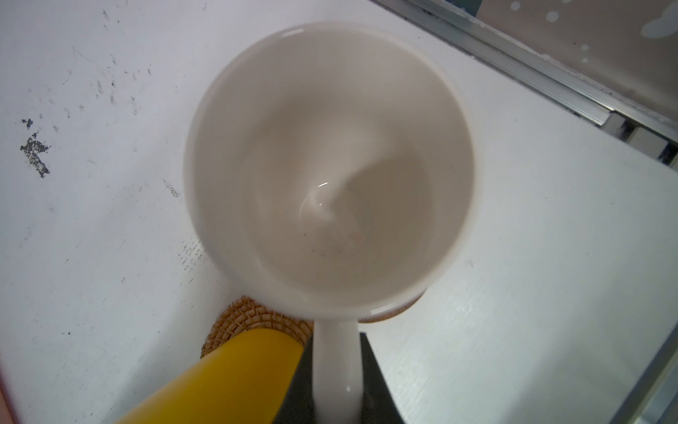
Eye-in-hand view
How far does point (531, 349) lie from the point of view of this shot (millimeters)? Maybe 152mm.
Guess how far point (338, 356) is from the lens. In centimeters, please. That's 6.6cm.
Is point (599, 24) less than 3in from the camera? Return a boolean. False
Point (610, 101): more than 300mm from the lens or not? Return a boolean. False
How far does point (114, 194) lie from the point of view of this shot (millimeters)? I'd say 216mm.
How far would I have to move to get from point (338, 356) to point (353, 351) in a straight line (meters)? Just about 0.004m.
